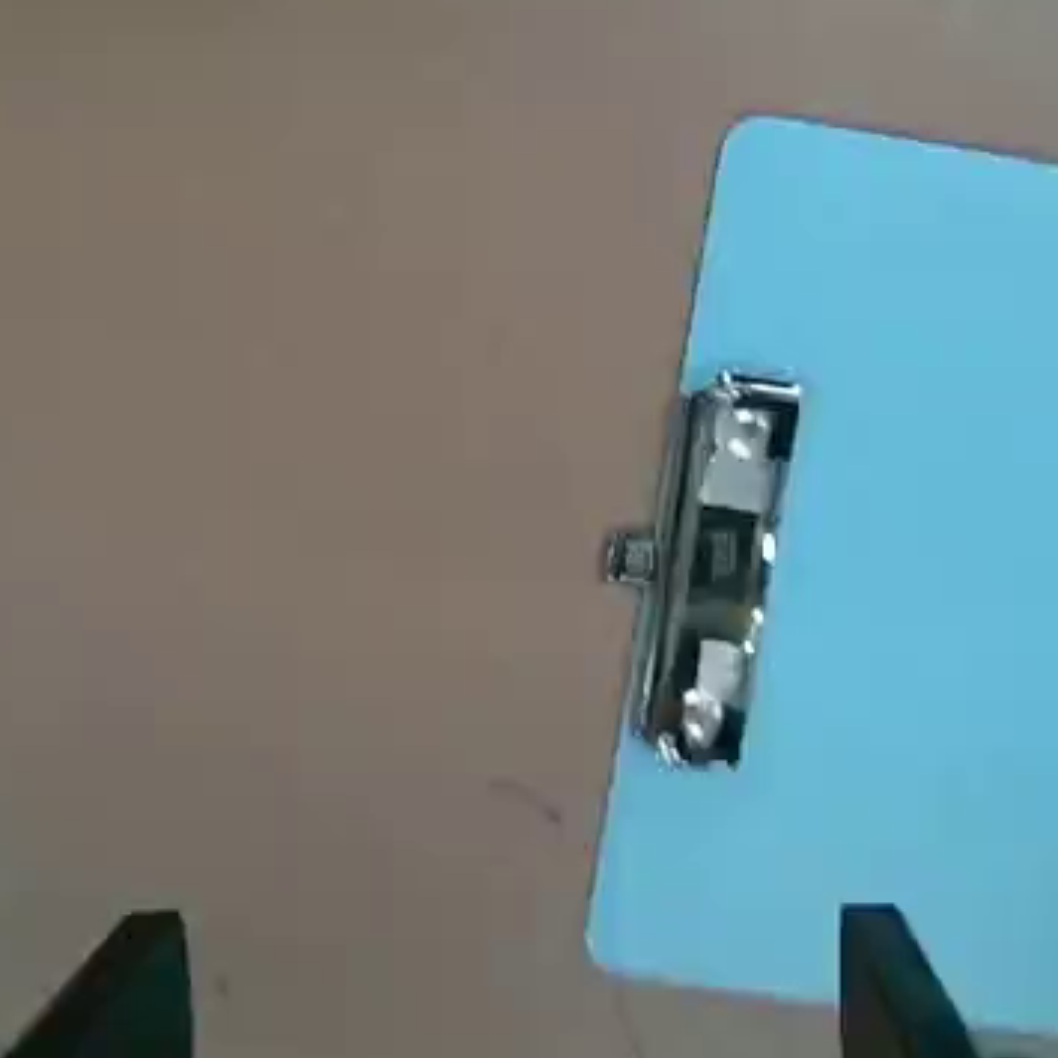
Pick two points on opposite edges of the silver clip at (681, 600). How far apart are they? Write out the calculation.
Actual span ~ 9.4 cm
Edges: (656, 749), (721, 376)
Span in the image = sqrt((721 - 656)**2 + (749 - 376)**2) = 379 px
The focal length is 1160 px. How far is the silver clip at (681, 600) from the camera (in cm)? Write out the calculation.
Depth = focal length * actual span / span in the image = 1160 * 9.4 / 379 = 28.8 cm
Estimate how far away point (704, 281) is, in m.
0.278
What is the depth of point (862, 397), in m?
0.282
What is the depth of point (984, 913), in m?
0.302
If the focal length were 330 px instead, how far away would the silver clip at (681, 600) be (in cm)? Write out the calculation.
Depth = focal length * actual span / span in the image = 330 * 9.4 / 379 = 8.2 cm
